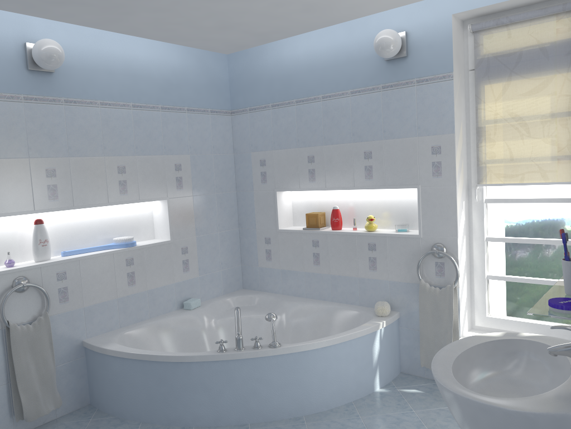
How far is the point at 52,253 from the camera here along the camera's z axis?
334 centimetres

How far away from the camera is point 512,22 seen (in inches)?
118

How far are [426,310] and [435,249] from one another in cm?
41

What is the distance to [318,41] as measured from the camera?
3.71 m

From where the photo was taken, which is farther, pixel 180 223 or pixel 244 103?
pixel 244 103

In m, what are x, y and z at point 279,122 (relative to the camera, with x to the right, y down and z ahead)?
(-0.05, -0.75, 4.03)

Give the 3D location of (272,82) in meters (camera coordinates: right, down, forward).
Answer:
(-0.10, -1.07, 4.03)

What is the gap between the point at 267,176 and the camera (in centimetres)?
417

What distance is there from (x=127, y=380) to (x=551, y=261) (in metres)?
2.73

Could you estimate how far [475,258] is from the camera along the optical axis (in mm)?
3329

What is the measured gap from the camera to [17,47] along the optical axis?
2970mm

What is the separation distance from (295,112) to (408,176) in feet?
3.55

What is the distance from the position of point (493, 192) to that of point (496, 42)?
0.94 meters

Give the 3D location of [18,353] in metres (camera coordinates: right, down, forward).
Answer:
(-1.58, 0.82, 2.93)

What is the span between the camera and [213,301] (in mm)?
4129

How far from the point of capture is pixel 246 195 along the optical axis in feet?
14.3

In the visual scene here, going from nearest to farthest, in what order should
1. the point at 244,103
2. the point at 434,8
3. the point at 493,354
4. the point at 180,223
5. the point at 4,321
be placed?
the point at 493,354 < the point at 4,321 < the point at 434,8 < the point at 180,223 < the point at 244,103

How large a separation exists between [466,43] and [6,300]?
327 cm

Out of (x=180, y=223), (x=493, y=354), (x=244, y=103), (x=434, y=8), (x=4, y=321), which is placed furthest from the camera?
(x=244, y=103)

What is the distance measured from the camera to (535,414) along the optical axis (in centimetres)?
127

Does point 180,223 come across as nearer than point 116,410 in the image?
No

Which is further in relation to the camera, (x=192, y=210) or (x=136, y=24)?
(x=192, y=210)

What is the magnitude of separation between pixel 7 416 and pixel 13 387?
0.18m
